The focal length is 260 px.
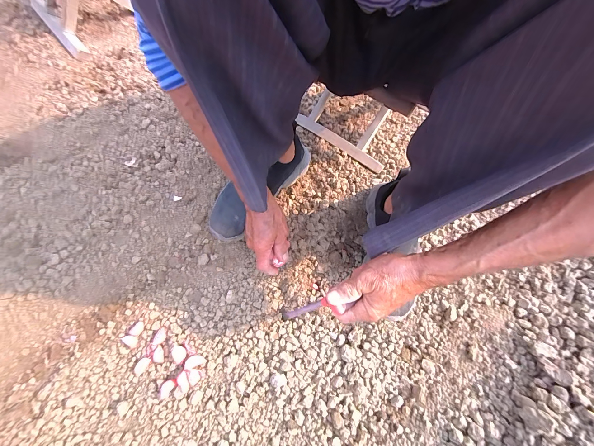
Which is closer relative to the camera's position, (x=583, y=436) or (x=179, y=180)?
(x=583, y=436)

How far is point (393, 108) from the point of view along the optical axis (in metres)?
0.47

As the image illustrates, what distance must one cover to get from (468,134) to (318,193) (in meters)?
0.38

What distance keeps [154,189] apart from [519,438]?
0.78 metres

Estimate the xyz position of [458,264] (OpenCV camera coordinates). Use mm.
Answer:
(166, 43, 272)

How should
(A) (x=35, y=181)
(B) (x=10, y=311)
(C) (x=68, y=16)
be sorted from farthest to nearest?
(C) (x=68, y=16) > (A) (x=35, y=181) > (B) (x=10, y=311)

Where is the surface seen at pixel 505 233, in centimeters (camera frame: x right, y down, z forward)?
(20.1, 1.0, 25.4)

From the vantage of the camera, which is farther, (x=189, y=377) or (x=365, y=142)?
(x=365, y=142)

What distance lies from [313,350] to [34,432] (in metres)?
0.46

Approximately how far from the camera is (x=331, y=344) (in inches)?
18.99

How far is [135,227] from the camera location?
0.55 metres

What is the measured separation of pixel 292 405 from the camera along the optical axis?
0.45m

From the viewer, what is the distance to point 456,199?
23.2cm

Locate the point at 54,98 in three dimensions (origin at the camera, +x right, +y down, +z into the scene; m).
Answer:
(-0.616, -0.316, 0.670)

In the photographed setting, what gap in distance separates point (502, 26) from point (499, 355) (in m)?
0.53

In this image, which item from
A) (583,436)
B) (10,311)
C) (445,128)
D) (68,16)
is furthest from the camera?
(68,16)

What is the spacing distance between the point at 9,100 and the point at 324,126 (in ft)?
2.61

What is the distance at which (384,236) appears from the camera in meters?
0.32

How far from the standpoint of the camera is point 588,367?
16.87 inches

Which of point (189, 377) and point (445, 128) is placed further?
point (189, 377)

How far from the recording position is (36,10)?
0.81 meters

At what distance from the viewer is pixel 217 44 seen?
186 millimetres

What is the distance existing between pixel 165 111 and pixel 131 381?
0.59 meters
